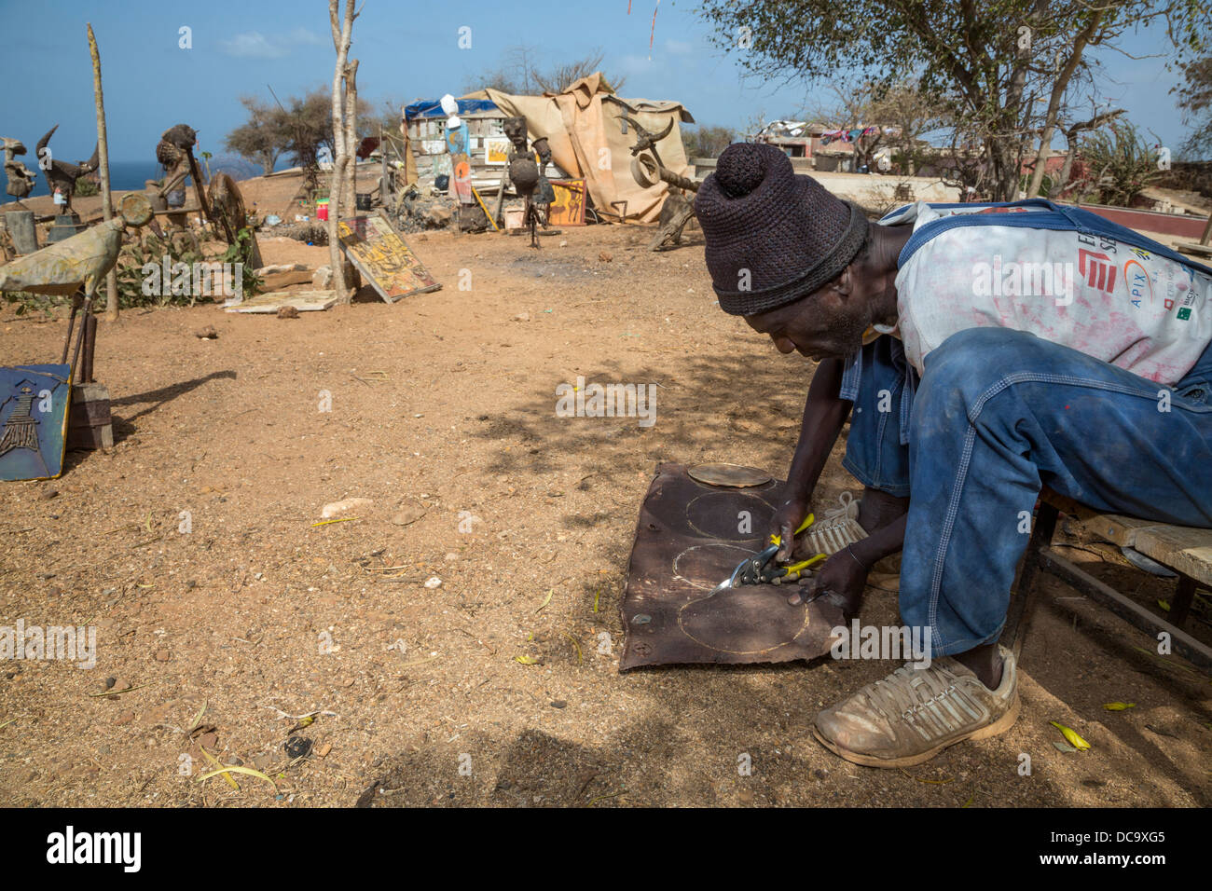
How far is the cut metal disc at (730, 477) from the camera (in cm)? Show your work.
Opposite edges: (687, 472), (772, 479)
Real size ~ 36.1 cm
Apparent size = sqrt((772 - 687)**2 + (479 - 472)**2) = 85 px
Focal length ~ 750 px
Distance from the camera = focal length * real size / apparent size = 750 * 36.1 / 85 = 318.5 cm
